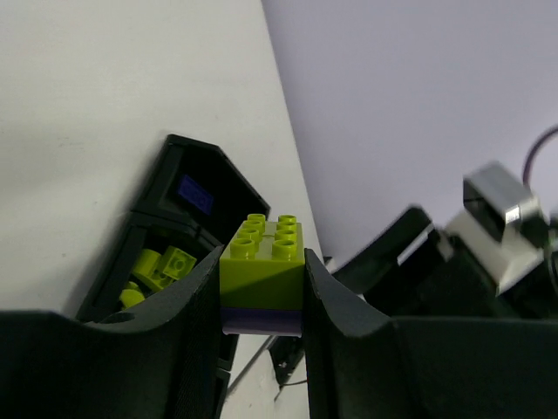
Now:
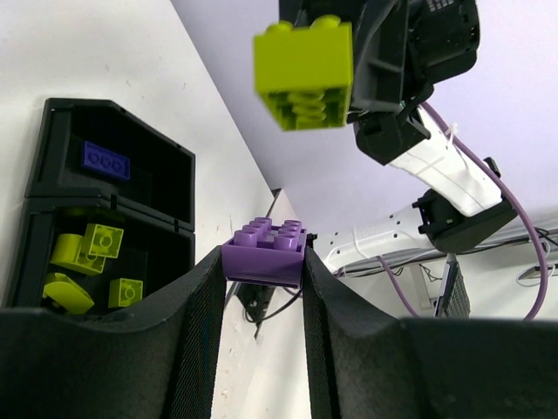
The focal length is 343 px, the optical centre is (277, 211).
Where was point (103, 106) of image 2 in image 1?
[210, 150]
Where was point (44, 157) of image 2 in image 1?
[153, 181]
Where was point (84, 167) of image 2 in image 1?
[177, 195]
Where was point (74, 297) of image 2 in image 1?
hidden
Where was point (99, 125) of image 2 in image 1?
[201, 164]
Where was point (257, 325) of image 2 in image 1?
[280, 388]
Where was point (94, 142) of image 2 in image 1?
[192, 177]
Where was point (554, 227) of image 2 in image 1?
out of view
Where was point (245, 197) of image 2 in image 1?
hidden
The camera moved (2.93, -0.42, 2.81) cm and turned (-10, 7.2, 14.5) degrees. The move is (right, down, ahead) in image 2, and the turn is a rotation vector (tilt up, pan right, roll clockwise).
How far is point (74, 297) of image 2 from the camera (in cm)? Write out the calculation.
In image 1: hidden, so can't triangulate
Estimated depth ≈ 32.7 cm
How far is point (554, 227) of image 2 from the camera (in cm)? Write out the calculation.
In image 1: out of view, so can't triangulate
Estimated depth ≈ 79.9 cm
